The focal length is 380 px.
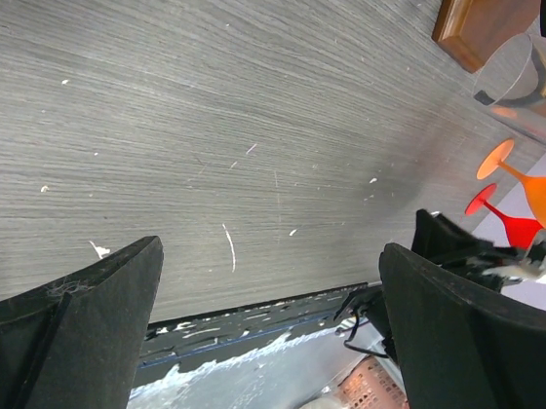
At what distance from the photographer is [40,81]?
17.6 centimetres

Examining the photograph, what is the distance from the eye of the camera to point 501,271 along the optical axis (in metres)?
0.38

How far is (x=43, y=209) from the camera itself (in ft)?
0.72

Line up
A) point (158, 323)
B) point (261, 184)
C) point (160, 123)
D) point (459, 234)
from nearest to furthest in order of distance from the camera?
point (160, 123)
point (261, 184)
point (158, 323)
point (459, 234)

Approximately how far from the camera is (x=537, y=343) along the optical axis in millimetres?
60

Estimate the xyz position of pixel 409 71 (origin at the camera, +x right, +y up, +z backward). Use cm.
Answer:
(11.7, 11.4, -32.4)

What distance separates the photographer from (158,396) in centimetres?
47.4

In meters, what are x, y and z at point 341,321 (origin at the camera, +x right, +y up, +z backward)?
(0.124, -0.212, -0.689)

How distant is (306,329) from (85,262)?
42.7cm

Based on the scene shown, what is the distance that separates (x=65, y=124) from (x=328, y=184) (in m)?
0.24

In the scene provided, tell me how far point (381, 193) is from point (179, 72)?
0.994 ft

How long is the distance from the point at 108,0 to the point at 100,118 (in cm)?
6.0

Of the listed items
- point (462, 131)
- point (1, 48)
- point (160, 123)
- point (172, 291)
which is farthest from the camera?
point (462, 131)

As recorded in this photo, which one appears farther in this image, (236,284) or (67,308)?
(236,284)

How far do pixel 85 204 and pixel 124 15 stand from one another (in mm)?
116

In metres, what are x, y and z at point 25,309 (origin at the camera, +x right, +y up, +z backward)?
(-0.050, -0.021, -0.077)

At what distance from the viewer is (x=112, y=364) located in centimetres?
10.6

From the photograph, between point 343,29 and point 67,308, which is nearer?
point 67,308

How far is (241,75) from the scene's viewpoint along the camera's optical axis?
0.23m

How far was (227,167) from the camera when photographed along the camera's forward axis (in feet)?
0.92

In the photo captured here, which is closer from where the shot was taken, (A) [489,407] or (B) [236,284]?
(A) [489,407]

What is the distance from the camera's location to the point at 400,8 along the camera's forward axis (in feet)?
0.89

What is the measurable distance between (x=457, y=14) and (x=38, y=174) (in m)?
0.31
